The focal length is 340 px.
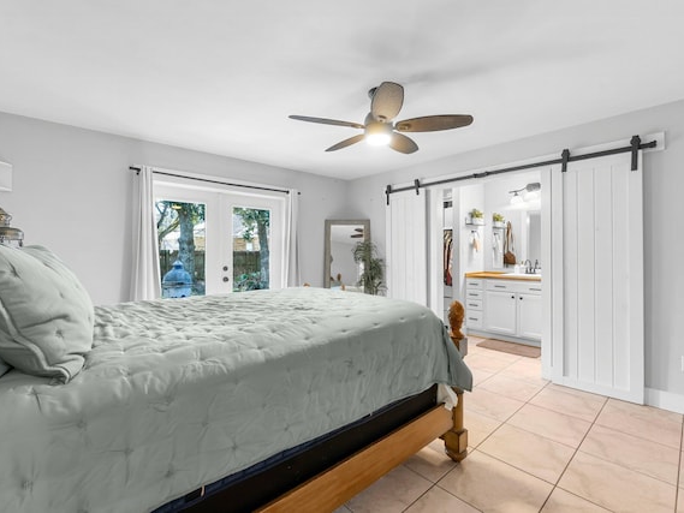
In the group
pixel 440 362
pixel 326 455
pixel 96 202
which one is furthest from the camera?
pixel 96 202

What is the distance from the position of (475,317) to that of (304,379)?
13.6ft

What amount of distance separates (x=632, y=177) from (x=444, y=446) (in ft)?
8.67

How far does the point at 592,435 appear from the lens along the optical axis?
2.31 m

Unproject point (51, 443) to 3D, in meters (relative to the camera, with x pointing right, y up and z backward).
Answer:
(-0.70, -0.45, -0.84)

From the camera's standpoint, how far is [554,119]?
297 centimetres

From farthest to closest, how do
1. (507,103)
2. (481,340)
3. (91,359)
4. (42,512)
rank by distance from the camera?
(481,340) > (507,103) > (91,359) > (42,512)

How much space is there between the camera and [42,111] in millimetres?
2844

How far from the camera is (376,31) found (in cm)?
179

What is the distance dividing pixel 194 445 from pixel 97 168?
3.23 meters

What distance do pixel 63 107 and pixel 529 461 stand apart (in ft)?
13.8

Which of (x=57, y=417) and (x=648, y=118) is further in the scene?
(x=648, y=118)

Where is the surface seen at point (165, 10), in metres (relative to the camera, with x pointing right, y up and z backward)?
(-0.85, 1.19, -1.67)

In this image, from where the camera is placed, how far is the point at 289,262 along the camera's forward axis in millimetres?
4615

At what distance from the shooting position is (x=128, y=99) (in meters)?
2.62

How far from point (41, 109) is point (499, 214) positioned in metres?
5.65

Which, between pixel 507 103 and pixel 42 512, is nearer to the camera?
pixel 42 512

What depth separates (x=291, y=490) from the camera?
132 centimetres

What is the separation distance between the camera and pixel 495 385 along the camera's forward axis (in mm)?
3197

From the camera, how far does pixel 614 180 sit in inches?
113

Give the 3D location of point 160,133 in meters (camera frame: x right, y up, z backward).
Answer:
(-1.76, 1.19, -3.36)

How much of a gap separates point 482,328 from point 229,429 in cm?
444

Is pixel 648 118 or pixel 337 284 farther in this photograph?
pixel 337 284
